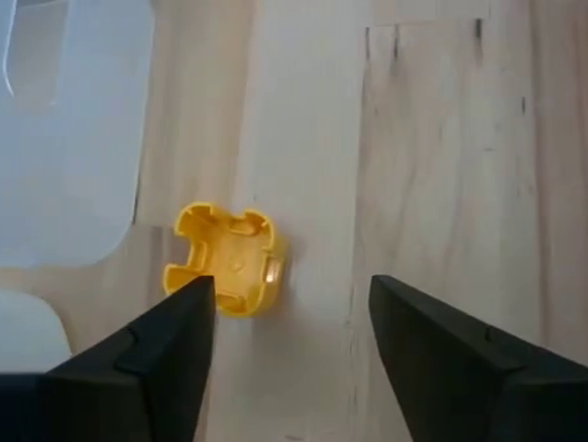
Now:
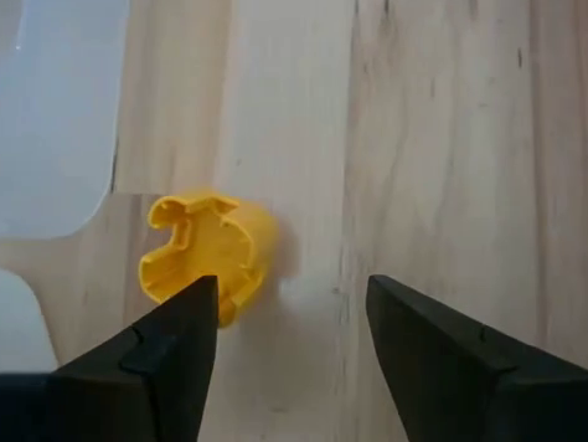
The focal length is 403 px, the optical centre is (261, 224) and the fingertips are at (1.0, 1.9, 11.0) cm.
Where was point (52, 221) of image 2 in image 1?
[78, 250]
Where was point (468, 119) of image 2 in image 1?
[474, 162]
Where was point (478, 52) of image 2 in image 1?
[483, 98]
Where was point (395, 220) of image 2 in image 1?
[404, 254]
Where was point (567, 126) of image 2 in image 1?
[569, 171]
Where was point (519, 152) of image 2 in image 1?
[523, 195]
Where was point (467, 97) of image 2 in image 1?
[473, 141]
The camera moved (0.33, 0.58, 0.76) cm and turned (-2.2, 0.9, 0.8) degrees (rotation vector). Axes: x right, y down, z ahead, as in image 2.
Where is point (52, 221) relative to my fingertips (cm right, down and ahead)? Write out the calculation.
Same point in image 1: (78, 250)
Lens distortion: small
Corrected for the turn = (78, 250) rotated by (2.2, -0.9, -0.8) degrees = (71, 237)
Parallax in x = 71 - 52 = 19 px
Pixels from centre = 71 - 261 = -190 px
Depth = (focal length · move right - pixels from centre · move ahead) / parallax = (403 · 0.33 - (-190) · 0.76) / 19 = (132.99 - (-144.4)) / 19 = 277.39 / 19 = 14.6 cm
Right of the camera = (x - centre x) · depth / focal length = (52 - 261) · 14.6 / 403 = -7.6 cm
Down from the camera = (y - centre y) · depth / focal length = (221 - 224) · 14.6 / 403 = -0.1 cm
From the fingertips = (right, down, depth) - fingertips = (-7.6, -0.1, 14.6) - (1.0, 1.9, 11.0) = (-8.6, -2.0, 3.6) cm
Is that point where the fingertips would close? no
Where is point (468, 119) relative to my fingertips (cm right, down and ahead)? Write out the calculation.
Same point in image 1: (474, 162)
Lens distortion: small
Corrected for the turn = (474, 162) rotated by (2.2, -0.9, -0.8) degrees = (466, 144)
Parallax in y = 144 - 119 = 25 px
Pixels from centre = 144 - 224 = -80 px
Depth = (focal length · move down - pixels from centre · move ahead) / parallax = (403 · 0.58 - (-80) · 0.76) / 25 = (233.74 - (-60.8)) / 25 = 294.54 / 25 = 11.8 cm
Right of the camera = (x - centre x) · depth / focal length = (468 - 261) · 11.8 / 403 = 6.1 cm
Down from the camera = (y - centre y) · depth / focal length = (119 - 224) · 11.8 / 403 = -3.1 cm
From the fingertips = (right, down, depth) - fingertips = (6.1, -3.1, 11.8) - (1.0, 1.9, 11.0) = (5.1, -5.0, 0.8) cm
Is that point where the fingertips would close? no
